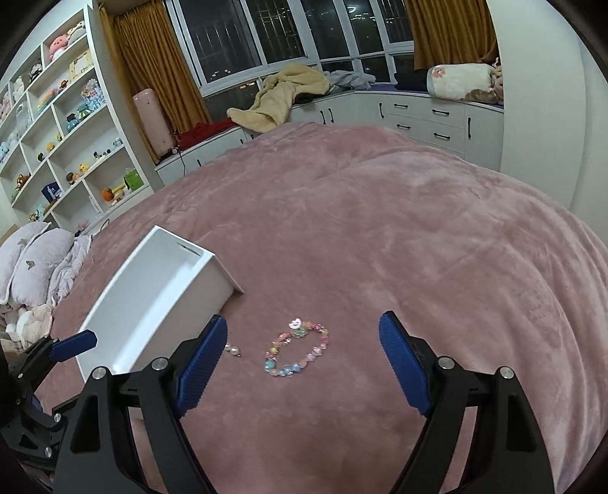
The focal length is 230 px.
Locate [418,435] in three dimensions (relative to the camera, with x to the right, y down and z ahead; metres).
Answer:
(0.110, 0.176, 0.154)

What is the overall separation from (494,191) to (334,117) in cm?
173.9

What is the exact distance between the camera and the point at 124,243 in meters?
0.711

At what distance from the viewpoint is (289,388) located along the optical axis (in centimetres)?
23.3

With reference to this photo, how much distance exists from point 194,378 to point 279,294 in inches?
10.30

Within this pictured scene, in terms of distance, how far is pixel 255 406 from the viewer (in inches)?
8.86

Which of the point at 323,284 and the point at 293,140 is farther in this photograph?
the point at 293,140

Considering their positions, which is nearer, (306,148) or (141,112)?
(306,148)

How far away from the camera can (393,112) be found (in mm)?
1467

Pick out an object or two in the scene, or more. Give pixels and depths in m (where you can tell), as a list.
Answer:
- short pearl strand (233, 349)
- pastel bead bracelet (298, 351)
- pink blanket (399, 243): 0.342 m

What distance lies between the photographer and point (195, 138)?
147.5cm

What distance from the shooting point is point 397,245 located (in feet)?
1.119

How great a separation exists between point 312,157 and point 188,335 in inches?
19.65

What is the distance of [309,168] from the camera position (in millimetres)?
559

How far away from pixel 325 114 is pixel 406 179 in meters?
1.594

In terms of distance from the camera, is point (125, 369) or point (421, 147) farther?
point (421, 147)

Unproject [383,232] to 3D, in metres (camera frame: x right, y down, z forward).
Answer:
(0.128, -0.033, 0.366)

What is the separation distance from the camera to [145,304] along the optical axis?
0.366 metres
